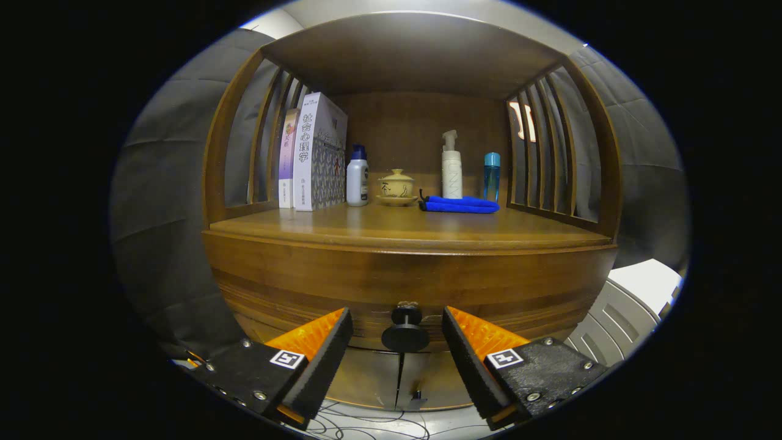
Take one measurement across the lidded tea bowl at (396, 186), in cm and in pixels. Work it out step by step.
Real size ≈ 6.5 cm
Edge pixels: (380, 187), (413, 187)
Apparent size = 413 - 380 = 33 px
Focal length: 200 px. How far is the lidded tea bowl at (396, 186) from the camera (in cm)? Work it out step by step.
Distance from the camera = focal length × real size / apparent size = 200 × 6.5 / 33 = 39.4 cm
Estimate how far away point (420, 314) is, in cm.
15.9
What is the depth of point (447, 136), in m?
0.394
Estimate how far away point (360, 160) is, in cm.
35.8
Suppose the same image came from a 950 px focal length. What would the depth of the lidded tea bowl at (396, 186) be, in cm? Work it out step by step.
Distance from the camera = focal length × real size / apparent size = 950 × 6.5 / 33 = 187.1 cm
